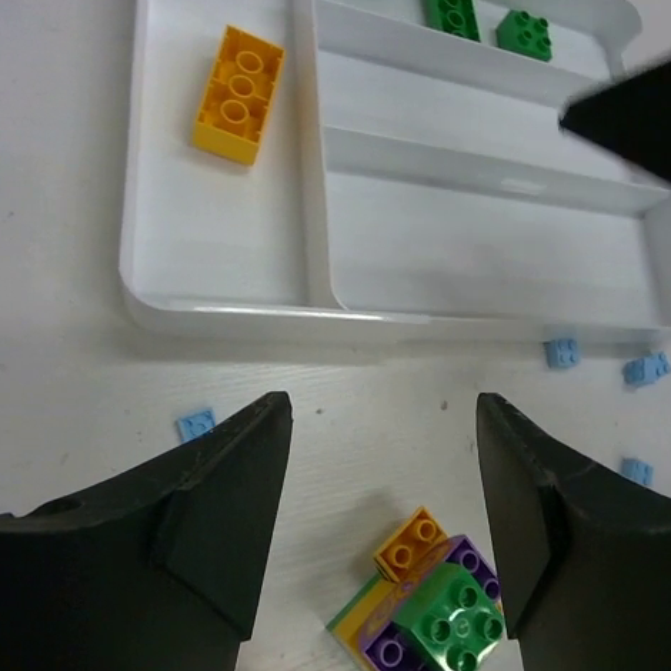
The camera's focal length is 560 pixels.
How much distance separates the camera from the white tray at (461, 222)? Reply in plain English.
Close to 34.1 centimeters.
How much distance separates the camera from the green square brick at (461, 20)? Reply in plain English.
Close to 37.0 centimeters.
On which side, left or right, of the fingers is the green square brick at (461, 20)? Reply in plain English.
Right!
